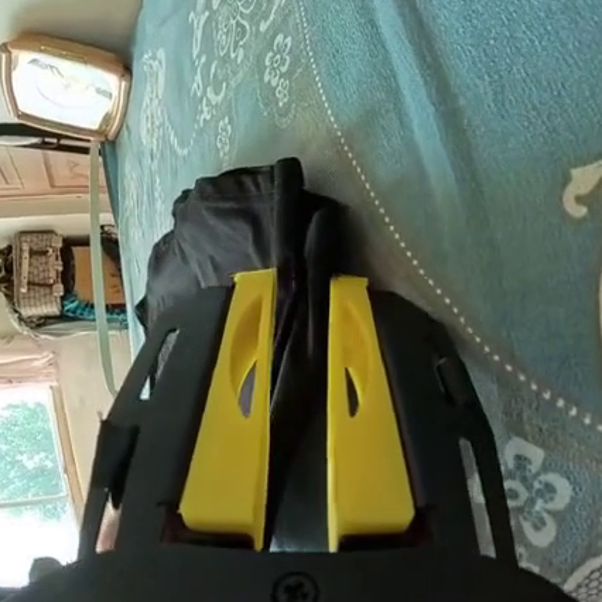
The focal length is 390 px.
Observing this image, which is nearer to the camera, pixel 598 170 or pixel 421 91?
pixel 598 170

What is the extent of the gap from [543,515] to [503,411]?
4.1 centimetres

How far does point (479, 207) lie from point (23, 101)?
4.709 feet

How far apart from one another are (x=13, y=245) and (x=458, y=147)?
303.1cm

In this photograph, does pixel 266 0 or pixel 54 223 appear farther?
pixel 54 223

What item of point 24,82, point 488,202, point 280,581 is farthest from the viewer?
point 24,82

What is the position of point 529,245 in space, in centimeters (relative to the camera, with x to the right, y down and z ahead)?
(7.6, -1.8, 11.8)

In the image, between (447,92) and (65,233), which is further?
(65,233)

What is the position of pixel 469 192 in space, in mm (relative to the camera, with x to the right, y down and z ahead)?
(63, -40, 136)

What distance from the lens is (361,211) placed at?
19.4cm

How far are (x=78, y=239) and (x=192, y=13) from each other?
2741mm

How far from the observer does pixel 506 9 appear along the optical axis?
10.6 cm

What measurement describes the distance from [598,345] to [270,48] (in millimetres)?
287

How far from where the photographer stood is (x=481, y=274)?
0.136 metres

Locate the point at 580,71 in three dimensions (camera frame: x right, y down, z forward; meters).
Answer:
(0.086, -0.069, 0.090)

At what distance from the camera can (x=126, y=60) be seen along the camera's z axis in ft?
3.079

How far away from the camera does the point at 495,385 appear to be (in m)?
0.133

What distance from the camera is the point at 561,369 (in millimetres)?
110

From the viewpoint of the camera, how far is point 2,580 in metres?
2.677

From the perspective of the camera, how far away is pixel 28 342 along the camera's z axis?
2940mm

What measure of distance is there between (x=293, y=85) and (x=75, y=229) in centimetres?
284.0

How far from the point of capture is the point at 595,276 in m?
0.099

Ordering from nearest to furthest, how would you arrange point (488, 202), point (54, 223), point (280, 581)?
point (280, 581) < point (488, 202) < point (54, 223)
